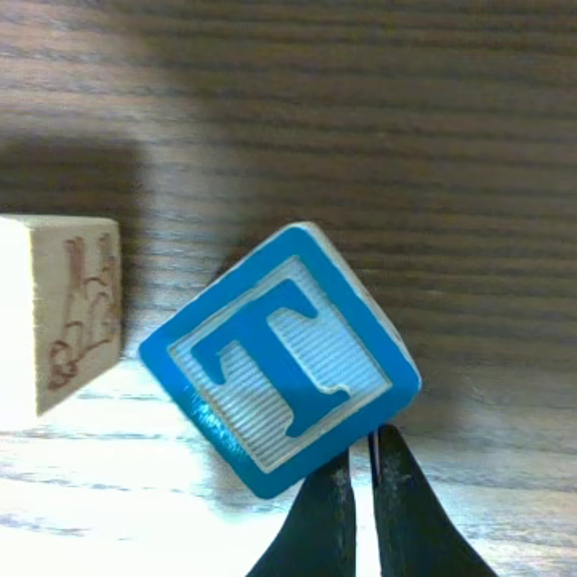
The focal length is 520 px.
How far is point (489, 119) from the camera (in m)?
0.098
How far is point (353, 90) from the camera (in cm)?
9.7
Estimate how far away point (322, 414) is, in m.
0.079
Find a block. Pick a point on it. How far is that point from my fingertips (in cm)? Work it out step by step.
Where the fingertips would meet: pixel (349, 477), depth ≈ 9.5 cm
Block: pixel (279, 361), depth ≈ 7.9 cm
Ahead = object depth − fingertip depth = 7.9 − 9.5 = -1.6 cm
Right of the fingertips ≈ -1.1 cm
Down from the fingertips ≈ -2.3 cm
Total distance = √(ahead² + right² + down²) = √((-1.6)² + (-1.1)² + (-2.3)²) = 3.0 cm
